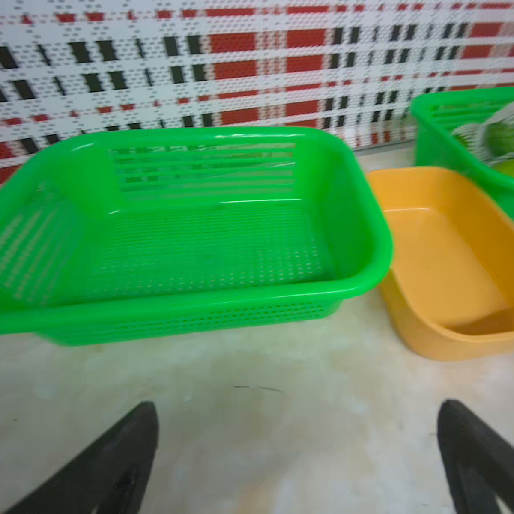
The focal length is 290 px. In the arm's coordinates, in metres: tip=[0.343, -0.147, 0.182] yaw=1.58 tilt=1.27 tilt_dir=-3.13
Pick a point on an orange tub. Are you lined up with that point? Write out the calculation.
Orange tub: at (461, 342)
Where the gripper would land if it went straight down: (294, 505)
Error right in the image ≈ 0.140 m
Error up in the image ≈ 0.095 m
Image right, in the arm's axes = (cos(yaw), sin(yaw)) = (cos(1.58), sin(1.58)) = (-0.009, 1.000)
Image up, in the arm's axes = (-sin(yaw), cos(yaw)) = (-1.000, -0.009)
Move = error right × image right + error up × image up = 0.140 × (-0.009, 1.000) + 0.095 × (-1.000, -0.009) = (-0.096, 0.139) m
New position = tip + move = (0.343, -0.147) + (-0.096, 0.139) = (0.247, -0.008) m
Length of the move = √((-0.096)² + 0.139²) = 0.169 m
Lined up (within 0.02 m)? 0.169 ≥ 0.02, so no
